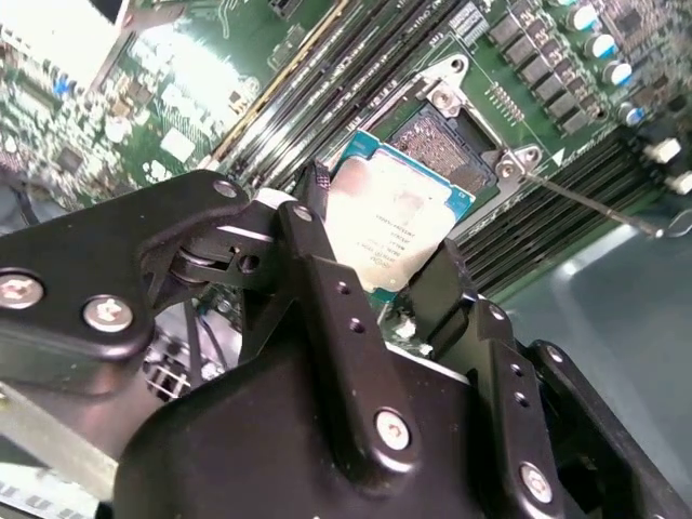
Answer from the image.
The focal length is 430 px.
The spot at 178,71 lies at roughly 7.4 in from the camera.
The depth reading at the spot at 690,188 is 7.3 in.
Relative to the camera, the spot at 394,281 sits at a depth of 6.3 in.
